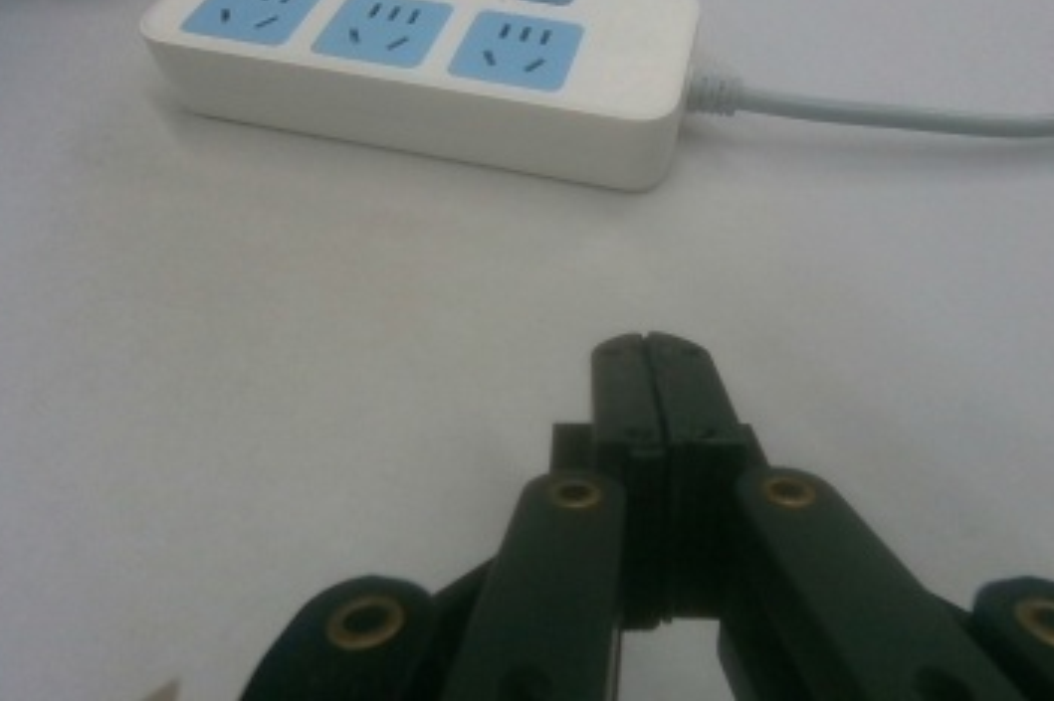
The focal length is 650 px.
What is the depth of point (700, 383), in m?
0.095
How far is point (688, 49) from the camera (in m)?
0.197
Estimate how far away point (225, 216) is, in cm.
19.2
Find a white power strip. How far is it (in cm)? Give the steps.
Location: (524, 79)
Opposite edges: (174, 87), (685, 87)
Size in pixels = 685 - 174 = 511 px
True size ≈ 16.0 cm
Depth = focal length * true size / size in pixels = 650 * 16.0 / 511 = 20.4 cm
